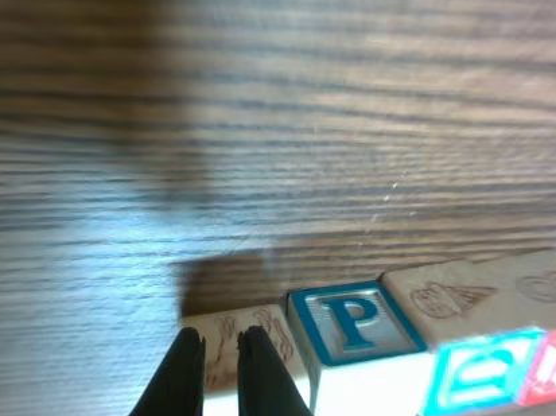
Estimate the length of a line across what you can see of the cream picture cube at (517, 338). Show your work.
True size ≈ 4.3 cm
Edge pixels: (506, 257), (526, 404)
Apparent size = √((526 − 506)² + (404 − 257)²) = 148 px
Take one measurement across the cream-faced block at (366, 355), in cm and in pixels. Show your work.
True size ≈ 3.1 cm
Edge pixels: (309, 372), (421, 341)
Apparent size = √((421 − 309)² + (372 − 341)²) = 116 px
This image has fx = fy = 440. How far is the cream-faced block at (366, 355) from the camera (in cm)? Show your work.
Depth = focal length × true size ÷ apparent size = 440 × 3.1 ÷ 116 = 11.8 cm
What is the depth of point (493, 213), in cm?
13.1
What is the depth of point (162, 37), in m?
0.093
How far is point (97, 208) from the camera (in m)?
0.110
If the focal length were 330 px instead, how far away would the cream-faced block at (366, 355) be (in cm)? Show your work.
Depth = focal length × true size ÷ apparent size = 330 × 3.1 ÷ 116 = 8.8 cm
